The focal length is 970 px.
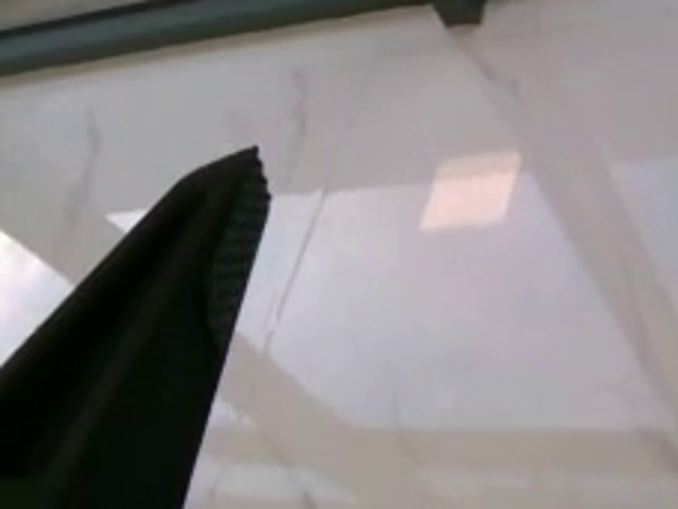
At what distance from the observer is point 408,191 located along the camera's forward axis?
1.435m

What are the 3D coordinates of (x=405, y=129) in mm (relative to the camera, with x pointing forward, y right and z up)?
(1506, 107, 193)

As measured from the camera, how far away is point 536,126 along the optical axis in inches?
54.49

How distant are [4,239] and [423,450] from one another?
37.48 inches

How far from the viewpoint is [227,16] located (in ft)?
5.927

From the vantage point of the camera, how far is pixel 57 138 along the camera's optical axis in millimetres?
1919

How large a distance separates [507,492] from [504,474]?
22mm

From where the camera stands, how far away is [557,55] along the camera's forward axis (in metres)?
1.435

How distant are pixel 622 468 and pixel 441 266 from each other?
1.300 feet

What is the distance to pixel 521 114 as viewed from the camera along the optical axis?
1.408 meters

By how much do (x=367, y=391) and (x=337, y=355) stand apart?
0.262ft

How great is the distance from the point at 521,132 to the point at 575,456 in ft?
1.653

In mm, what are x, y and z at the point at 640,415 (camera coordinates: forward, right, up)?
(1079, 343, -183)

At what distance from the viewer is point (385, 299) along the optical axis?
1.351 m

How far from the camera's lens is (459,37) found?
155.7 centimetres

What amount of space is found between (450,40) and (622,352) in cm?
65.2

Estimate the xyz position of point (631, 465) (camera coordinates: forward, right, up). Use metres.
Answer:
(1.052, 0.323, -0.234)

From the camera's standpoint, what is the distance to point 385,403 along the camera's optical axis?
4.137 feet
